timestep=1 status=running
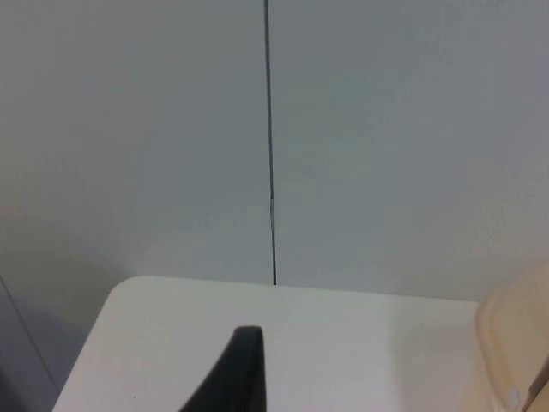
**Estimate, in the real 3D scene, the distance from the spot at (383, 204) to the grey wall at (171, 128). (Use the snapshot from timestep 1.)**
247 millimeters.

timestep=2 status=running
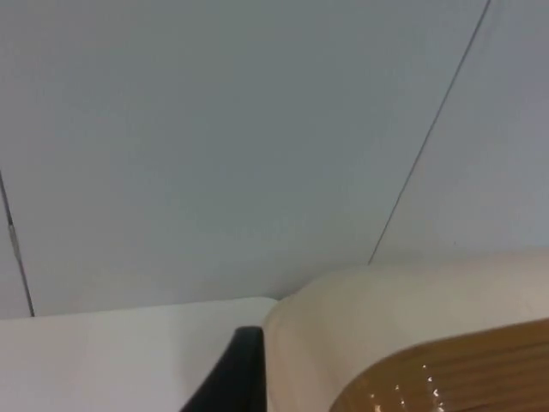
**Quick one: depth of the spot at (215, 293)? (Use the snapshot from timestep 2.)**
640 millimeters.

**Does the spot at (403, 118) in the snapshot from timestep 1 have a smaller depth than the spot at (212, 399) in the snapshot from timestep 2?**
Nope.

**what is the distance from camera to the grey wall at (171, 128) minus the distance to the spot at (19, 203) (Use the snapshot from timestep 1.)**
-101 millimeters.

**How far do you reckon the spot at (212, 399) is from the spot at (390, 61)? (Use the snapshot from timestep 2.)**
412 millimeters.

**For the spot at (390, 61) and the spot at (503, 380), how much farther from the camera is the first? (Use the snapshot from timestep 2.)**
75 millimeters.

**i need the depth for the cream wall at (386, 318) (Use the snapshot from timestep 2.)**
378 millimeters.

